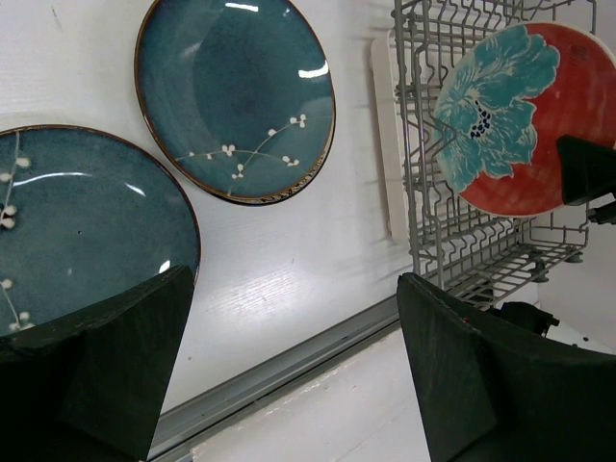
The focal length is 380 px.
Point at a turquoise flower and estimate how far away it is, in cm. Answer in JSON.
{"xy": [510, 67], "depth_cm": 43.5}
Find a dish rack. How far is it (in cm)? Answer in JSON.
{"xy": [475, 254], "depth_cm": 67.7}
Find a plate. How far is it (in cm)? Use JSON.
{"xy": [234, 79], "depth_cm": 38.2}
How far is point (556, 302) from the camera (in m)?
0.833
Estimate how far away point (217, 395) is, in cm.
42.7
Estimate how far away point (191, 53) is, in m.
0.349
